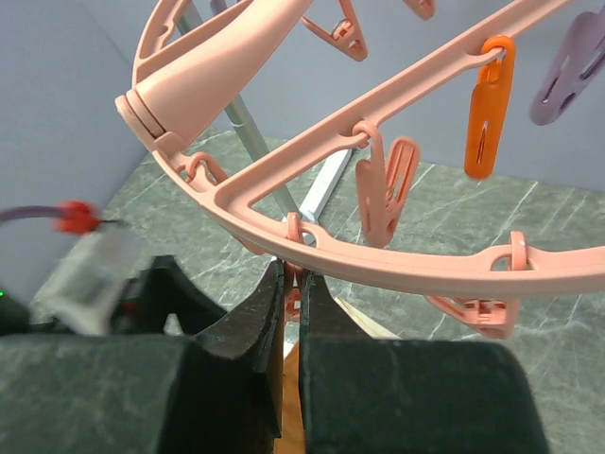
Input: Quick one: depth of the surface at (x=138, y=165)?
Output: approximately 85 cm
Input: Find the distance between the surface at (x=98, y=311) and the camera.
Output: approximately 24 cm
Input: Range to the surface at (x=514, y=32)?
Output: approximately 14 cm
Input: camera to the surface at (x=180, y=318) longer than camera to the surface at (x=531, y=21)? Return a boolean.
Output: true
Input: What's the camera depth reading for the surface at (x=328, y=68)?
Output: approximately 56 cm
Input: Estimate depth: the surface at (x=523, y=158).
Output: approximately 52 cm
